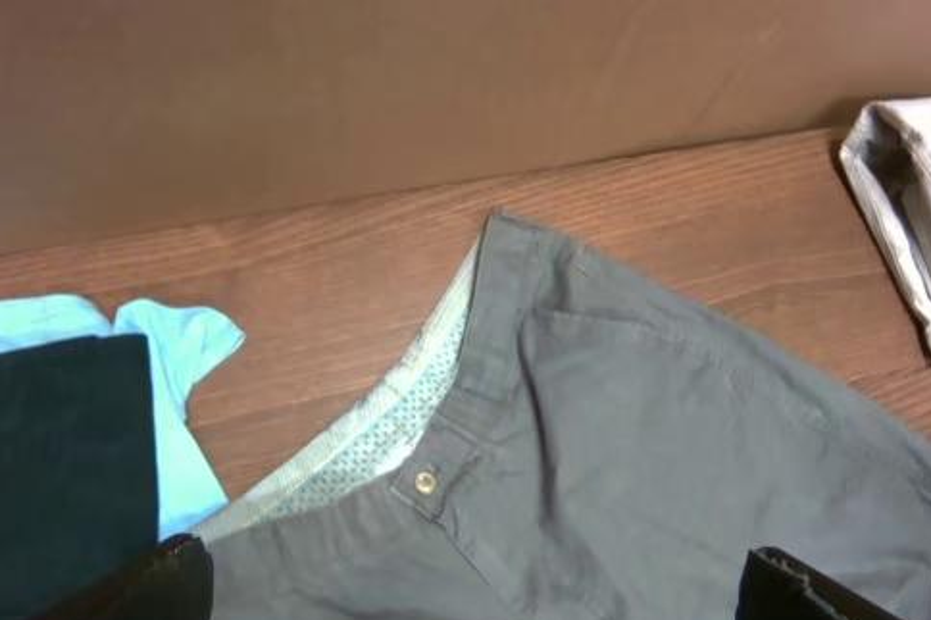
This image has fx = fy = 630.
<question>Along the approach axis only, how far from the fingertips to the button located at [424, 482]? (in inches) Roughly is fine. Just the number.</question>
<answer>12</answer>
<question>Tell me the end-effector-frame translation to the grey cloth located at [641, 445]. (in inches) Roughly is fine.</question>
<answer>5 to the right; 9 down; 14 forward</answer>
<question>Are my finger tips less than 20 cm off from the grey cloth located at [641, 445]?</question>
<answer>no</answer>
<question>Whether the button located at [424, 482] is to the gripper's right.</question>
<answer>no</answer>
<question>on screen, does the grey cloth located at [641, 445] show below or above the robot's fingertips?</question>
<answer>above</answer>
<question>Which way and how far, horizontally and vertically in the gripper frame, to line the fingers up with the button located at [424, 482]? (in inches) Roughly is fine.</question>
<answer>2 to the left; 9 down</answer>
